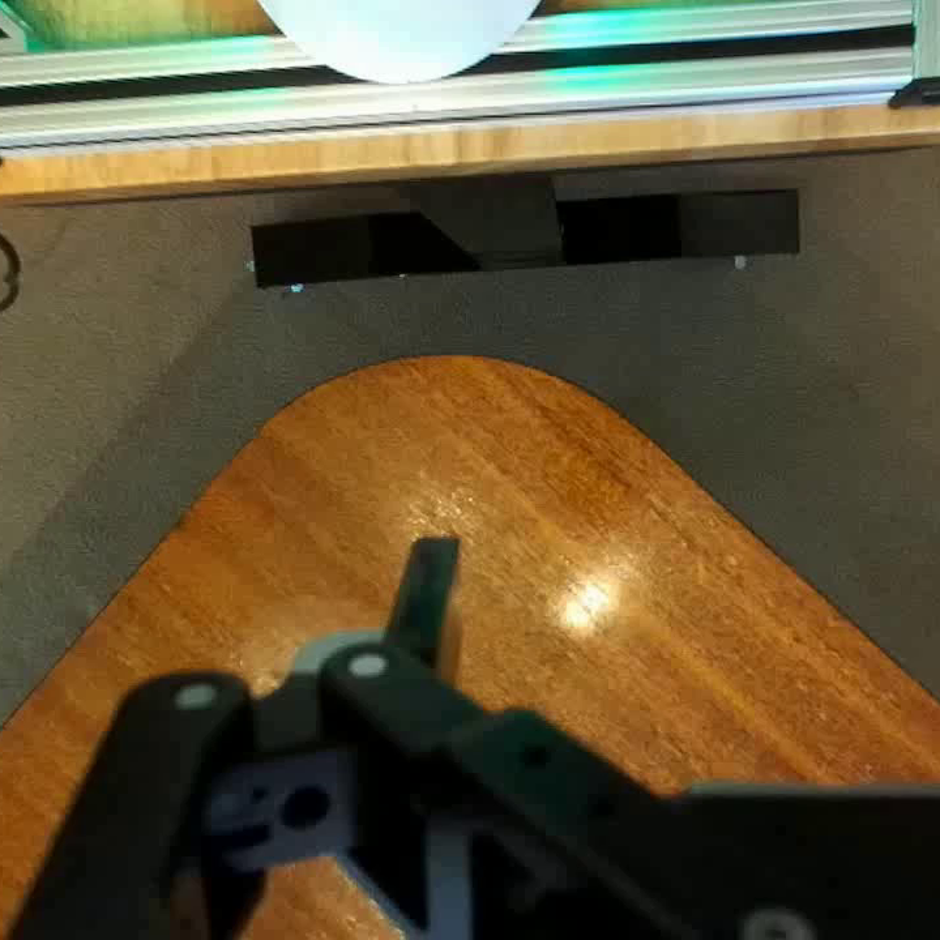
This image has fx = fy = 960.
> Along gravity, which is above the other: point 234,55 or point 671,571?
point 234,55
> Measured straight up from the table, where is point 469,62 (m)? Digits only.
0.035
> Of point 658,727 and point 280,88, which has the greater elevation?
point 280,88
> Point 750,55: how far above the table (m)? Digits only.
0.034
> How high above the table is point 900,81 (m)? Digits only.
0.040
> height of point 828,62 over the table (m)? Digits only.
0.038
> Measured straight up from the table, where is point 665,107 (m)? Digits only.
0.021
